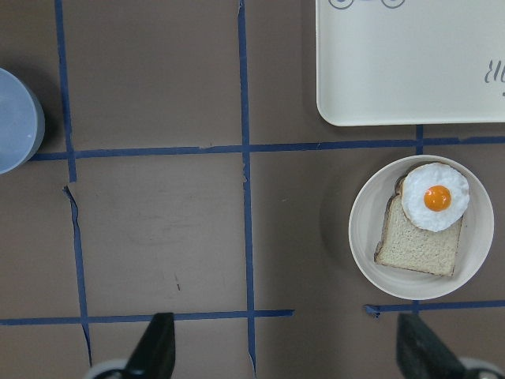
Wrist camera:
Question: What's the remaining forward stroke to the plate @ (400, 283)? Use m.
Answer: 0.350 metres

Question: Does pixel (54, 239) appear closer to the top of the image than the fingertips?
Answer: Yes

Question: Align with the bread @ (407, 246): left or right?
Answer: Right

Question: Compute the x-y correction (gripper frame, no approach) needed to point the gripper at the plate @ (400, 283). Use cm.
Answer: Right: 19.5 centimetres, down: 11.3 centimetres

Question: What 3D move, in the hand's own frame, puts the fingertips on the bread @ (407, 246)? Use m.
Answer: Right: 0.199 metres, down: 0.057 metres, forward: 0.342 metres

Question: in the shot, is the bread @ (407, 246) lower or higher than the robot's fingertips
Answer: Higher

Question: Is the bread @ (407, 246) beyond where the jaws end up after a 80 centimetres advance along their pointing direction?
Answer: No

